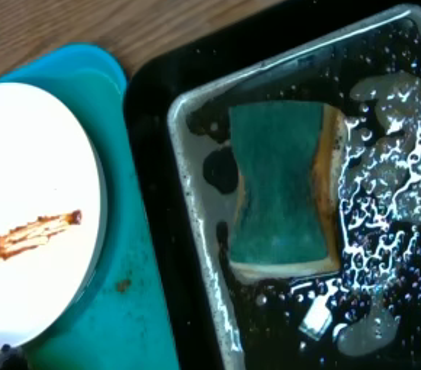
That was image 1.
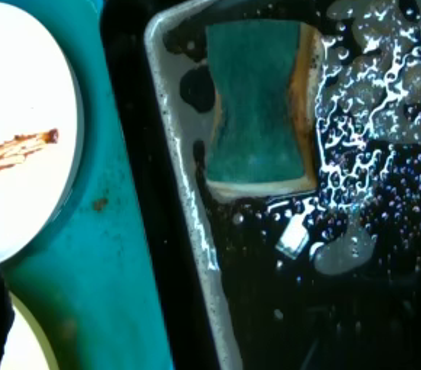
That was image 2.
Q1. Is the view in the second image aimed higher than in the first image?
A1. no

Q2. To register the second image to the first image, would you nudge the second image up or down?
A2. down

